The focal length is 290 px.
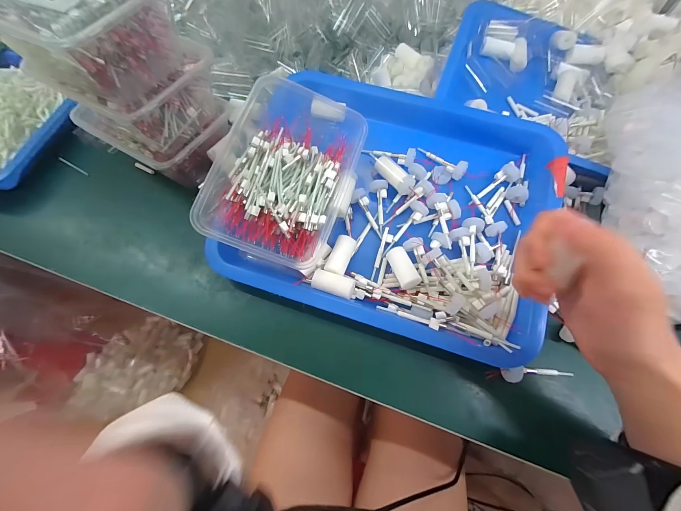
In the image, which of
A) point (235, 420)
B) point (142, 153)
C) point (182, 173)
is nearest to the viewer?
point (142, 153)

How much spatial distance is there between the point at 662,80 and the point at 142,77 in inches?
22.89

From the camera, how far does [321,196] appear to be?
0.284 meters

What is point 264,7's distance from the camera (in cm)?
45.1

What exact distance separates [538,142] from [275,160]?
282 mm

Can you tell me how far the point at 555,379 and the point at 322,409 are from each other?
0.345 m

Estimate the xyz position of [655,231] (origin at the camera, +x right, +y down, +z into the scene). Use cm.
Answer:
(28.9, -2.2, 26.2)

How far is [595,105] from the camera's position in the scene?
382 millimetres

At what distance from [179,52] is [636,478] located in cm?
49.7

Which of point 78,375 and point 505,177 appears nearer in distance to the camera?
point 505,177

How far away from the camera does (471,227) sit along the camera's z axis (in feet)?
0.961

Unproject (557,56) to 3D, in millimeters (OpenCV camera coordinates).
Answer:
(292, -267, 386)

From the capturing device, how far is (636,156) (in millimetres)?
284

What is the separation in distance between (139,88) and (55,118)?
21.7 centimetres

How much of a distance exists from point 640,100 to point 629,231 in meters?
0.172

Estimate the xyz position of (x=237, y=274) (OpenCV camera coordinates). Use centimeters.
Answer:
(-10.5, 1.9, 29.4)

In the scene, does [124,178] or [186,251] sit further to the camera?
[124,178]

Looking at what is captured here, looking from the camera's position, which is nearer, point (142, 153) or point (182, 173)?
point (142, 153)

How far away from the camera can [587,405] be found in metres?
0.249

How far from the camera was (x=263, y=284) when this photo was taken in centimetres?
28.5

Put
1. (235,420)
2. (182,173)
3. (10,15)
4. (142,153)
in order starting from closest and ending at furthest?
(10,15) → (142,153) → (182,173) → (235,420)

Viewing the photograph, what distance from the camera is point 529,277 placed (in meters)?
0.201

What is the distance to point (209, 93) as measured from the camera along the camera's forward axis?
32.9 centimetres
